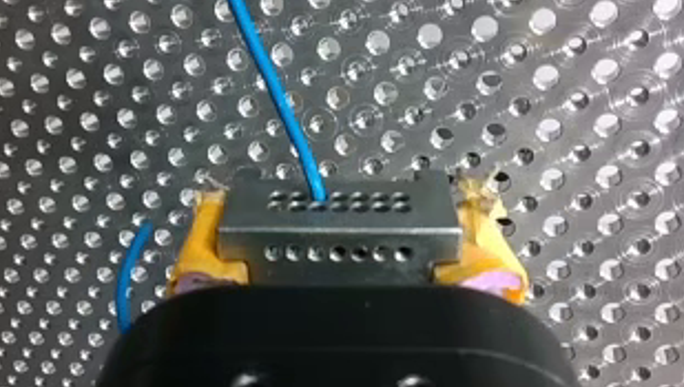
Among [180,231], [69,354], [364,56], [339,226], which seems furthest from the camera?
[69,354]

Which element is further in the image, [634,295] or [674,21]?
[634,295]

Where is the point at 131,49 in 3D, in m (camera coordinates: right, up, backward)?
(-0.091, 0.062, -0.286)

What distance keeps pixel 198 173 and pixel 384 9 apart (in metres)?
0.114

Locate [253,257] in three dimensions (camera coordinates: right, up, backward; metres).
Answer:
(-0.016, -0.012, -0.122)

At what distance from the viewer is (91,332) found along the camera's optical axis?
0.363m

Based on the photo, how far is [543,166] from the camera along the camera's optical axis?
257 millimetres

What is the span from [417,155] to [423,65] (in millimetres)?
38

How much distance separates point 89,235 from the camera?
33.6 cm

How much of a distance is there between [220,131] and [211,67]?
0.029 m

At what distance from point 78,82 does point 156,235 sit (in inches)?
3.15

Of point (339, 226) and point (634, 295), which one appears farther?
point (634, 295)

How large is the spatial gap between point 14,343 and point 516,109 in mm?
312

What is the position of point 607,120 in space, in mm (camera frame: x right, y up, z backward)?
(98, 27, -244)

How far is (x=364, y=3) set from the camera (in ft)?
0.817

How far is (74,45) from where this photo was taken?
0.290m

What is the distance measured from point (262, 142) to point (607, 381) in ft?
0.594

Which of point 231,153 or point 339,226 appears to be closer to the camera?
point 339,226

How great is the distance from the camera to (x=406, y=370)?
3.04 inches

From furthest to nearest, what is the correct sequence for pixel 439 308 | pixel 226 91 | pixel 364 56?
pixel 226 91 → pixel 364 56 → pixel 439 308

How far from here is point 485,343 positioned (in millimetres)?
81

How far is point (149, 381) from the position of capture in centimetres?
7.7

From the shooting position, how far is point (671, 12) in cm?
22.3
